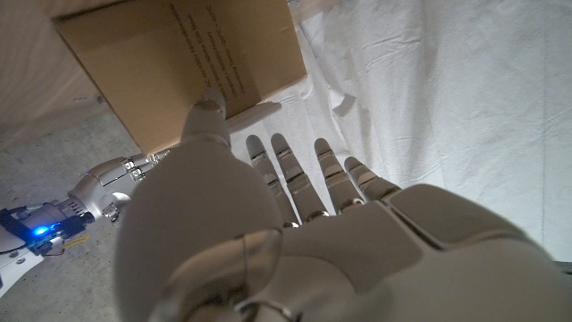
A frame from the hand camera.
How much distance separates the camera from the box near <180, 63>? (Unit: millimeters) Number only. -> 141
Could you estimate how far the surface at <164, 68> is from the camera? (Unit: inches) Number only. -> 5.5
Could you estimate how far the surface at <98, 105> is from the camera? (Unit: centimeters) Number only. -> 47.8
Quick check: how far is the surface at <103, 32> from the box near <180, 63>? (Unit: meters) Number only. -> 0.043
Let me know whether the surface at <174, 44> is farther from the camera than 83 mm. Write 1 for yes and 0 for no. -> 1
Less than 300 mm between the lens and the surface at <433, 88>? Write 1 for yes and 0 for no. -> 0
